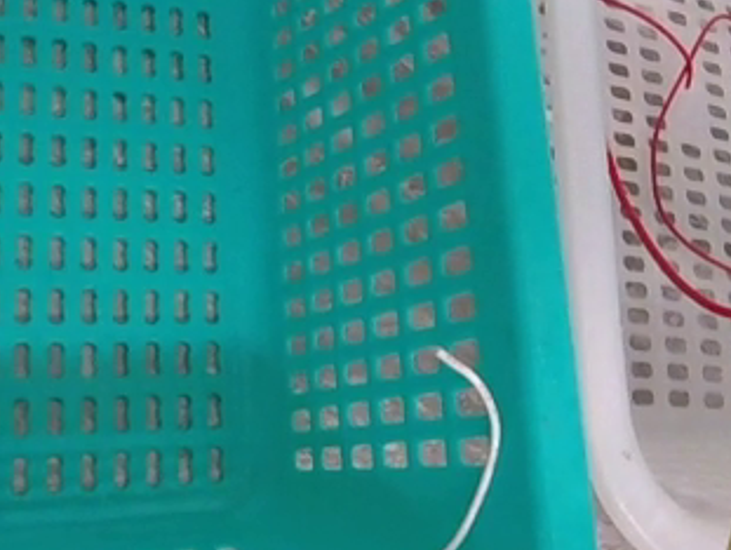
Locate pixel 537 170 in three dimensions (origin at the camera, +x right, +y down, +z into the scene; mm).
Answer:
(37, -23, 204)

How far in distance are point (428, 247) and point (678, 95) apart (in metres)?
0.188

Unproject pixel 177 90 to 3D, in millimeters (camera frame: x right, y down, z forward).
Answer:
(-58, -57, 281)

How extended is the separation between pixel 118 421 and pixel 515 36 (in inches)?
5.87

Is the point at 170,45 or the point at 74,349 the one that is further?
the point at 170,45

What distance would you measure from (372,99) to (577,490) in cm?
11.1

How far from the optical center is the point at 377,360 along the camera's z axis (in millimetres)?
235

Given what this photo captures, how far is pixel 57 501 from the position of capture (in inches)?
9.65

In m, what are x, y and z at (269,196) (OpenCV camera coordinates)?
(-0.030, -0.025, 0.284)

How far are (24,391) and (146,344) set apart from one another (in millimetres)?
36

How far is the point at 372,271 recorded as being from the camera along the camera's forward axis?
23.8cm

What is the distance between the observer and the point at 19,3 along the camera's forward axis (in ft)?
0.868

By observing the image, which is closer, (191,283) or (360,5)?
(360,5)

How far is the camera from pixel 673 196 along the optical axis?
1.150ft

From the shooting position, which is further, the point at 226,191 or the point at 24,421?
the point at 226,191

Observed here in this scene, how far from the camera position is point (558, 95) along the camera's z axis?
21.1 cm

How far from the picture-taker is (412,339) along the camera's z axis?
224 millimetres

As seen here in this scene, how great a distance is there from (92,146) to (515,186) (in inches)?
5.24

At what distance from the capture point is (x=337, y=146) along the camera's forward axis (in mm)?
256

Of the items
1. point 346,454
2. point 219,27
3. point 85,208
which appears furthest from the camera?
point 219,27

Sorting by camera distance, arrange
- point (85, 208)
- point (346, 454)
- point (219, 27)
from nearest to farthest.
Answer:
point (346, 454) → point (85, 208) → point (219, 27)

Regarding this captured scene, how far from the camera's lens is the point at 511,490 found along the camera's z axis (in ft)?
0.646

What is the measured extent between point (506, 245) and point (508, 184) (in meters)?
0.013
